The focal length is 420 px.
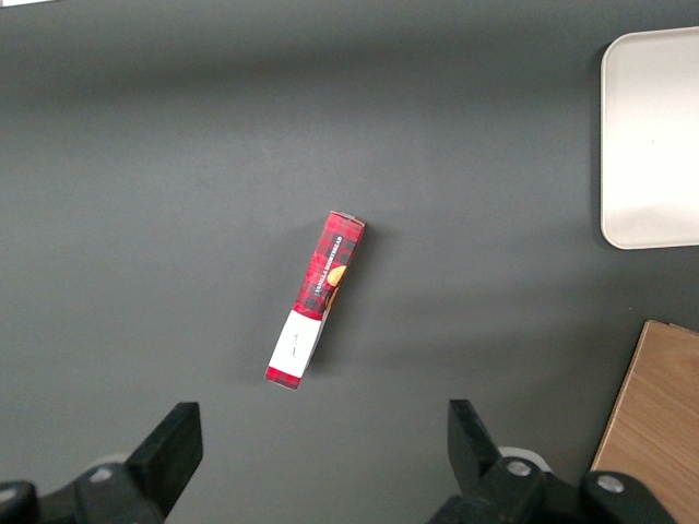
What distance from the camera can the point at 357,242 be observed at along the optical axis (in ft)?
1.72

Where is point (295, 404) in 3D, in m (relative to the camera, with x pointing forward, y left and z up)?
(0.580, 0.078, -0.188)

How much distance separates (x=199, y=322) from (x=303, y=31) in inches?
15.61

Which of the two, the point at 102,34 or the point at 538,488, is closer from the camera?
the point at 538,488

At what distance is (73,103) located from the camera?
1.762 feet

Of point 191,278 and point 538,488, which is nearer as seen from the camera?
point 538,488

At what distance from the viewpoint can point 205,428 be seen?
24.11 inches

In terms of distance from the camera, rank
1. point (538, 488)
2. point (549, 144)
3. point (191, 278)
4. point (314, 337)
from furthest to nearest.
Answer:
point (191, 278), point (549, 144), point (314, 337), point (538, 488)

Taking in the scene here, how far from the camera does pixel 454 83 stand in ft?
1.70

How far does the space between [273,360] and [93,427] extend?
0.31m

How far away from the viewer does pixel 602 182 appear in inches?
20.79

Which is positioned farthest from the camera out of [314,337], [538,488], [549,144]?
[549,144]

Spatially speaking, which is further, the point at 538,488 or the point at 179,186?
the point at 179,186

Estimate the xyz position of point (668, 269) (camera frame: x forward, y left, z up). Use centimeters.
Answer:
(54.3, -40.9, -0.2)

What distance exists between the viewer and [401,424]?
58.2 cm

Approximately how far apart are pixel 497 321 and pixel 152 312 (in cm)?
46.1

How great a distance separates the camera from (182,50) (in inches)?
20.67

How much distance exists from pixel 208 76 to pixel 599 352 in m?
0.62

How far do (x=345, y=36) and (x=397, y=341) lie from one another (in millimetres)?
390

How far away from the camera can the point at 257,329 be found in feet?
1.88

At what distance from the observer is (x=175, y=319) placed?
57.1 centimetres

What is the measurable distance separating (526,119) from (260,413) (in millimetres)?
519

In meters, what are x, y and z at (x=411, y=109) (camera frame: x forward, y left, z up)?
(0.525, -0.073, 0.196)
